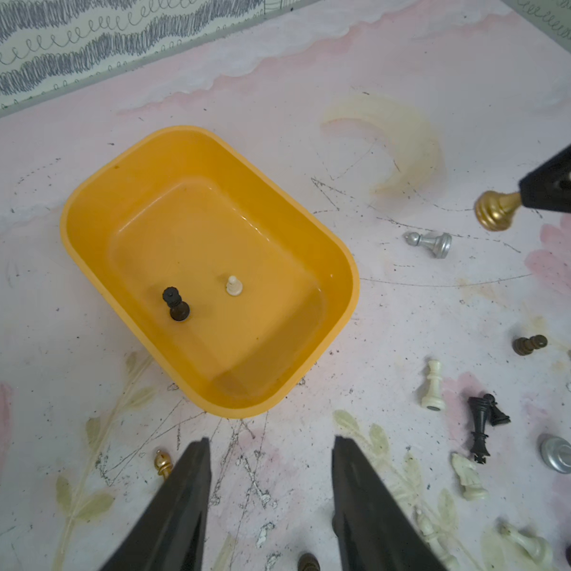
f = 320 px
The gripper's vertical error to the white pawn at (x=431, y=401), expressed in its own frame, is 4.7 inches down.
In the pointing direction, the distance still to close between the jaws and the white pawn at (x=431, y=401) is 5.3 inches.
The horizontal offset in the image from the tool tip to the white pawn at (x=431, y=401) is 5.3 inches to the right.
